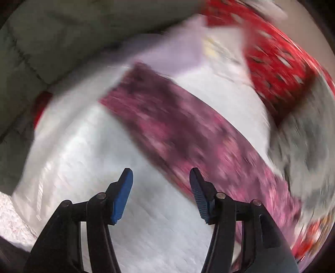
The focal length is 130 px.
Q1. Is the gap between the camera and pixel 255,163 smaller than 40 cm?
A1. Yes.

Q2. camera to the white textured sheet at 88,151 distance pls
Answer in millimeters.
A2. The depth is 118 mm.

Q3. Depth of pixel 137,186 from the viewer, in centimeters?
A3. 12.2 cm from the camera.

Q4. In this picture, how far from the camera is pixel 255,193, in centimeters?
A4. About 15.3 cm from the camera.

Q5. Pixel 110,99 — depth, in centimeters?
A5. I'd say 13.4 cm.

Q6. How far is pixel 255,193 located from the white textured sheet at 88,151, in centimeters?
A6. I'd say 24.1 cm.

